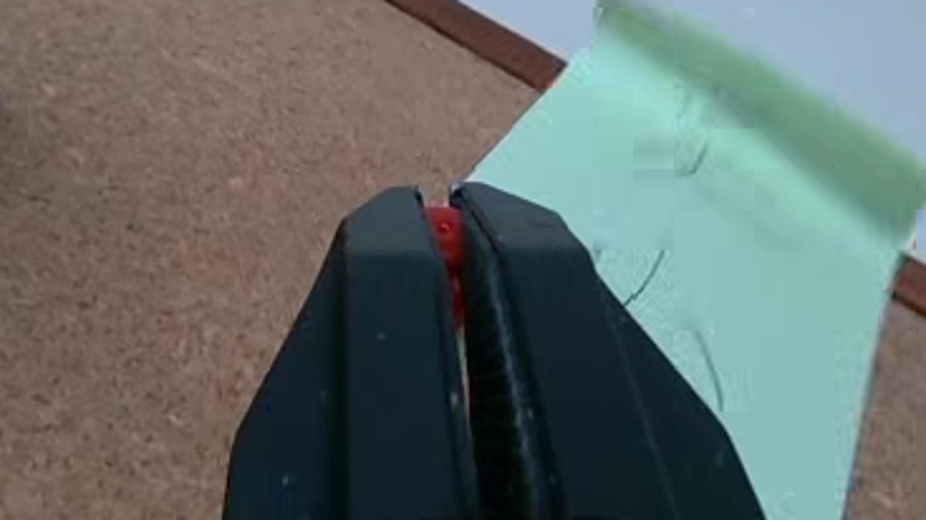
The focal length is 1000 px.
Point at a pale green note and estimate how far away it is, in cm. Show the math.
Location: (740, 210)
Edge pixels: (520, 122), (868, 373)
Span in the image = sqrt((868 - 520)^2 + (373 - 122)^2) = 429 px
Actual span ≈ 5.5 cm
Depth = focal length * actual span / span in the image = 1000 * 5.5 / 429 = 12.8 cm
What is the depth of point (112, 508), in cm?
15.8
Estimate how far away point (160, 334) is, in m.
0.188
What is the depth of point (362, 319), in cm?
7.0
